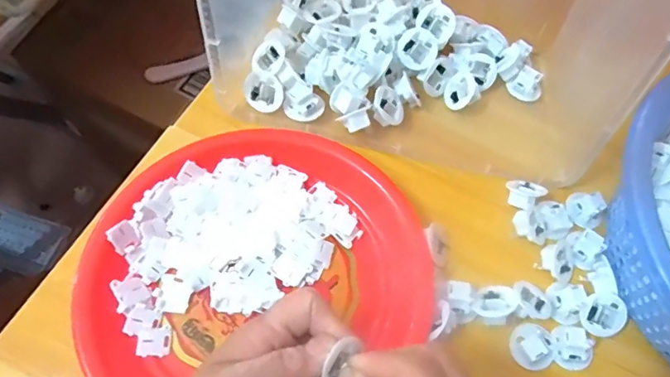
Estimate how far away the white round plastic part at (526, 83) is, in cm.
44.1
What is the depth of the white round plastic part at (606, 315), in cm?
36.4
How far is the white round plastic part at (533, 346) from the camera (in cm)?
35.4
